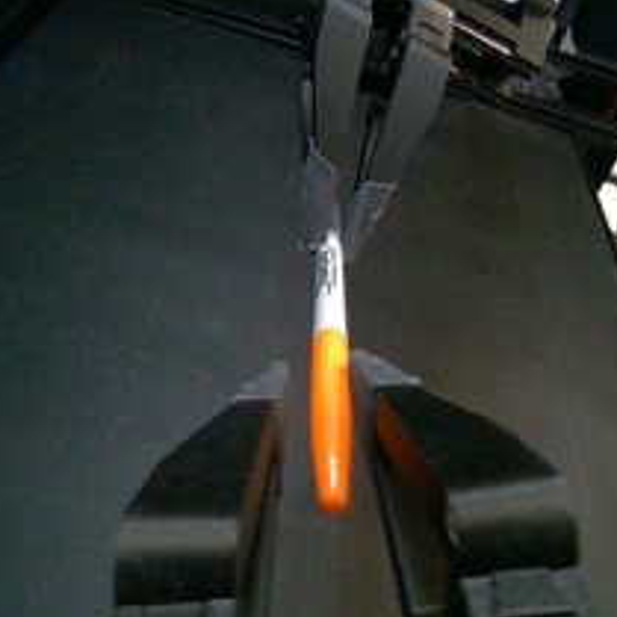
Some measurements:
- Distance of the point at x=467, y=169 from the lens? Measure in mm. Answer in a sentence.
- The point at x=467, y=169 is at a depth of 560 millimetres.
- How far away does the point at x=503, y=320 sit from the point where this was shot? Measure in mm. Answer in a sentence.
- The z-distance from the camera to the point at x=503, y=320 is 444 millimetres.
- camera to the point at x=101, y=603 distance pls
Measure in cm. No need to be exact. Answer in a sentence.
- Seen from the camera, the point at x=101, y=603 lies at a depth of 27 centimetres.
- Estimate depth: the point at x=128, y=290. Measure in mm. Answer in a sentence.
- From where the picture was taken, the point at x=128, y=290 is about 384 millimetres away.
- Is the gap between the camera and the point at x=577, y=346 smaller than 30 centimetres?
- no
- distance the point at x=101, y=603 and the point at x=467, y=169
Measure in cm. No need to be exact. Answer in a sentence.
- The direct distance between the point at x=101, y=603 and the point at x=467, y=169 works out to 50 centimetres.
